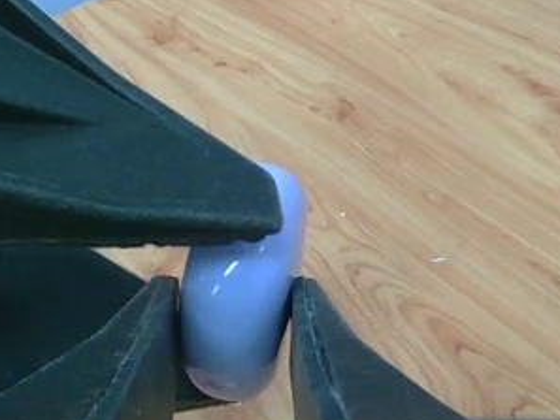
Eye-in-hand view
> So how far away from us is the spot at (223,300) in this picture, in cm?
13.2 cm.
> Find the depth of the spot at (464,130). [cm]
48.0 cm.
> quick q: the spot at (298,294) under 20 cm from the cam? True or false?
True.
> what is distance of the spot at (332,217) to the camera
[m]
0.441 m.
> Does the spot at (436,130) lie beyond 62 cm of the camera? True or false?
False.
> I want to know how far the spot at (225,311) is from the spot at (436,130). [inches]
14.8 in.
